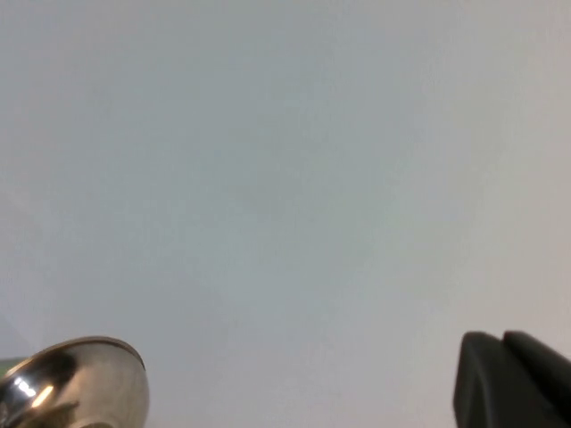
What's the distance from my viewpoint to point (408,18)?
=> 19.5in.
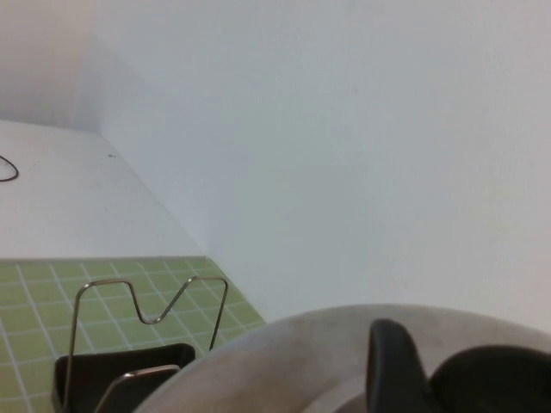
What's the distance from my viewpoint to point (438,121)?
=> 20.2in.
